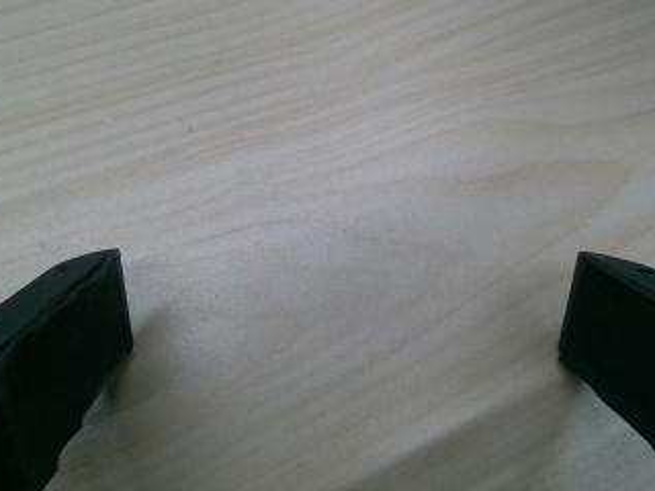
1. What depth does the camera see point [363, 371] at, in centimetres? Digits only.
9
2. Quick sanity check: point [27, 260] more than 15 centimetres out from the camera? Yes or no?
No
3. Does point [512, 350] lie farther from the camera than point [109, 285]? Yes or no?
Yes
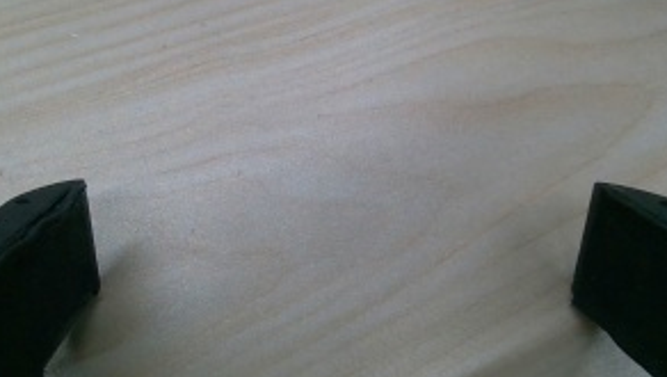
4. What depth does the camera see point [362, 81] at, in centimetres? Digits only.
12
5. Quick sanity check: point [117, 231] more than 4 centimetres out from the camera? Yes or no?
Yes
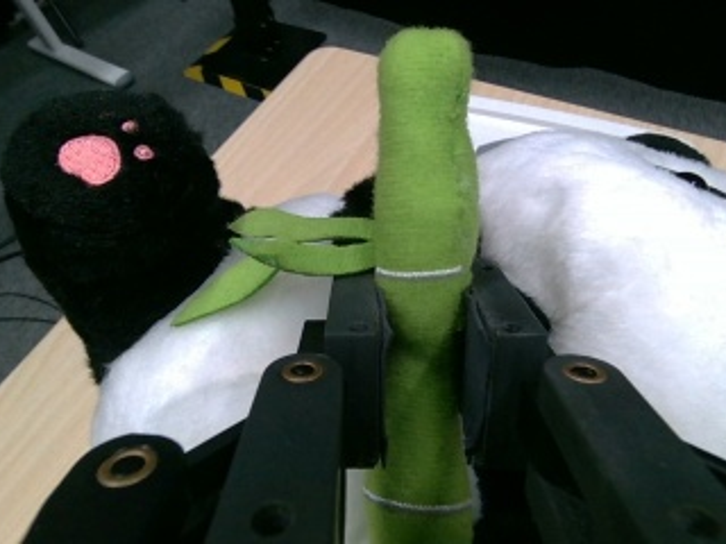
6. What depth does the camera see point [300, 418] at, in centimetres? Digits only.
6
7. Quick sanity check: point [57, 465] more than 20 centimetres out from the camera? Yes or no?
Yes
